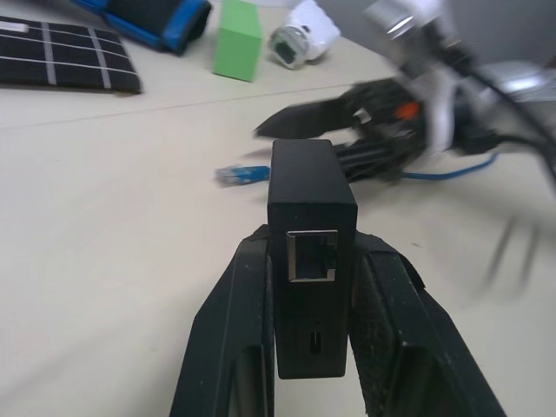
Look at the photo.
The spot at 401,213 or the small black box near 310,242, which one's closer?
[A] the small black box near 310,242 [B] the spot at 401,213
A
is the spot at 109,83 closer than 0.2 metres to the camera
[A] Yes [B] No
B
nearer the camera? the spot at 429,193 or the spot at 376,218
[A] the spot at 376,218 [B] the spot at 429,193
A
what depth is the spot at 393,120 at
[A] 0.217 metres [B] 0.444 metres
A
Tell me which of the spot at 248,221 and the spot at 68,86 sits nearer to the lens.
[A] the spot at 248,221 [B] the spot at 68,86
A
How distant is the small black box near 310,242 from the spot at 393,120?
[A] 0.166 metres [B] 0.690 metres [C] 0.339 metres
A
